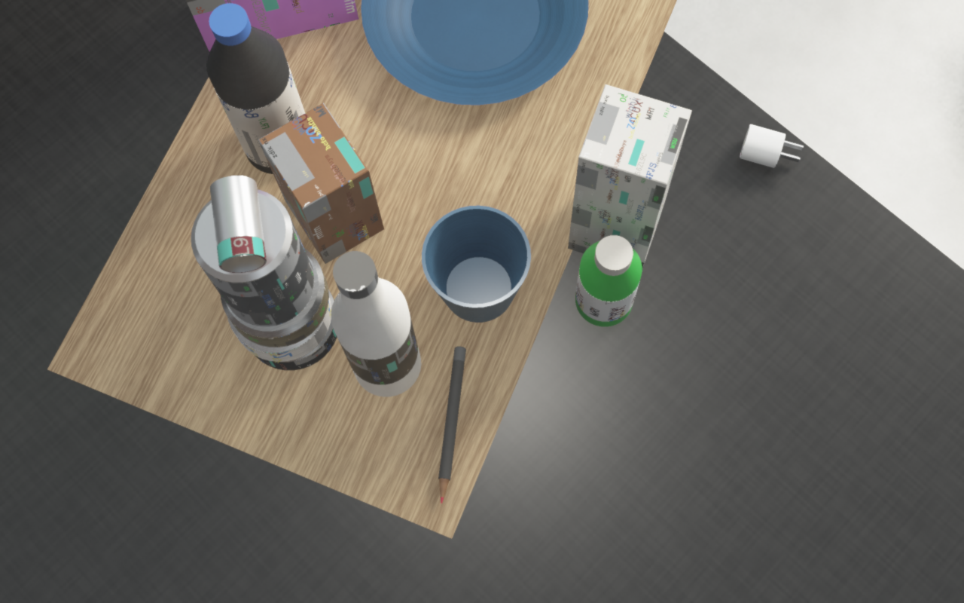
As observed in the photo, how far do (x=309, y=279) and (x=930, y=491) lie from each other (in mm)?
547

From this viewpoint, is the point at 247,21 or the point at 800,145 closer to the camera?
the point at 247,21

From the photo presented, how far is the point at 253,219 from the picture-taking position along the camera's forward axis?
0.827m

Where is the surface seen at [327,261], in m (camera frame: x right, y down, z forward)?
(-0.140, -0.037, 1.071)

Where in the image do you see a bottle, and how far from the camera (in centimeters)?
(373, 327), 88.1 centimeters

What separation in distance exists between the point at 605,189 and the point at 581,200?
0.131ft

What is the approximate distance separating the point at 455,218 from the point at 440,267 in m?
0.051

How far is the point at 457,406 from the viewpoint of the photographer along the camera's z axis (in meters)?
1.019

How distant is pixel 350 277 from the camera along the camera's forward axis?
2.700ft

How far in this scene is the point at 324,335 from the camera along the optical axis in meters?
1.010

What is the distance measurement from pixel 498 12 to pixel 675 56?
0.176 metres

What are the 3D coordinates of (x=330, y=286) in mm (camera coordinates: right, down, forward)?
(-136, -14, 1068)

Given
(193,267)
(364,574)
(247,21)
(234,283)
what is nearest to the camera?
(234,283)

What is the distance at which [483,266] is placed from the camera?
1066 mm

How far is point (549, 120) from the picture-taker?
1.118 meters

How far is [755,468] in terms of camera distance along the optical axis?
3.295 feet

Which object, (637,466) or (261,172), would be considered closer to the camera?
(637,466)

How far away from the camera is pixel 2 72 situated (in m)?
1.150
